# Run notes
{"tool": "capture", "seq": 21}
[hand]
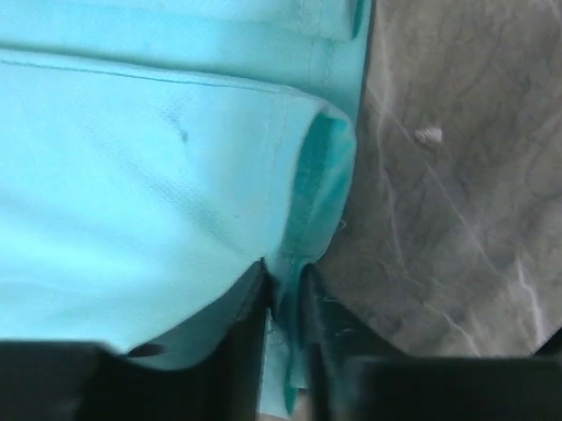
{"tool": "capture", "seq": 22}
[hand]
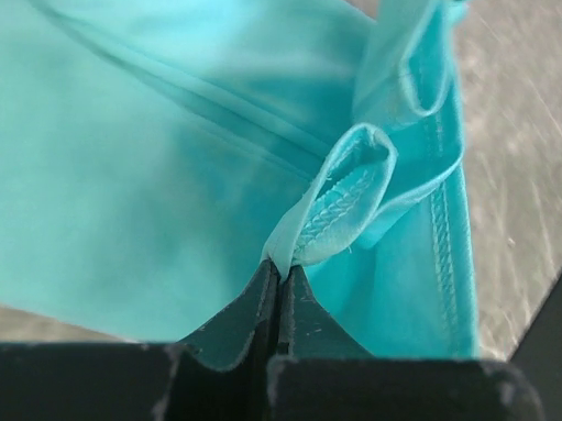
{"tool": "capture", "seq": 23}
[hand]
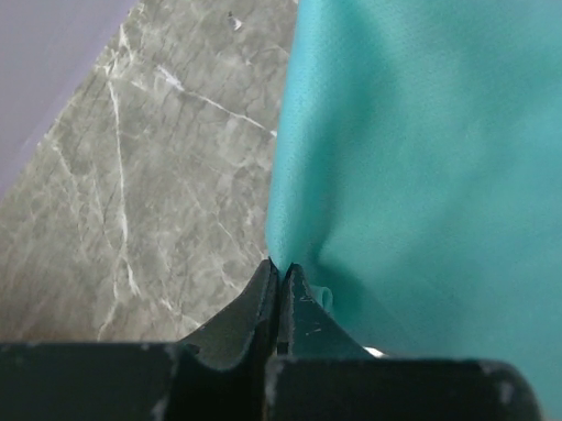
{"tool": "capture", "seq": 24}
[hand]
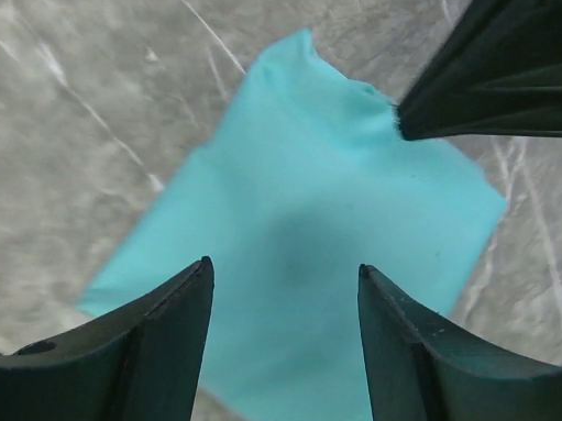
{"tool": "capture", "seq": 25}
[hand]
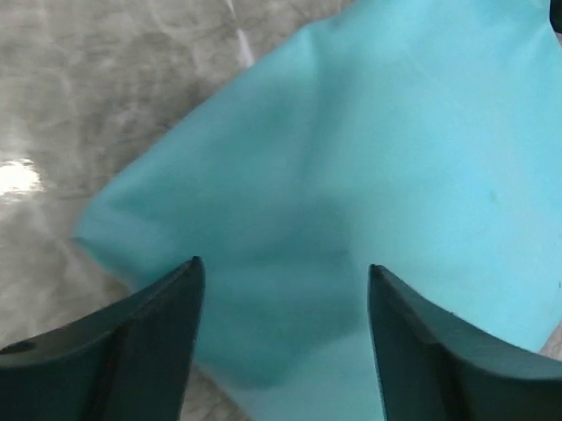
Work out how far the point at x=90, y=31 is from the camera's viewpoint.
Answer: About 152 millimetres
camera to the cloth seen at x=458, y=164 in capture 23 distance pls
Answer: About 144 millimetres
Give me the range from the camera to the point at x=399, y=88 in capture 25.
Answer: About 171 millimetres
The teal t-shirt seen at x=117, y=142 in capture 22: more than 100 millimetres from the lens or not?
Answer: Yes
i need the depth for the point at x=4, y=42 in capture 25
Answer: About 142 millimetres
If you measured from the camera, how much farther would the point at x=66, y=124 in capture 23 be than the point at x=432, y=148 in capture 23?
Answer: About 205 millimetres
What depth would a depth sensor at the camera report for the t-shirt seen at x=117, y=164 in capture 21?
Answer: About 151 millimetres
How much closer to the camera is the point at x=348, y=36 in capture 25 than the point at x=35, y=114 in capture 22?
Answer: 32 millimetres
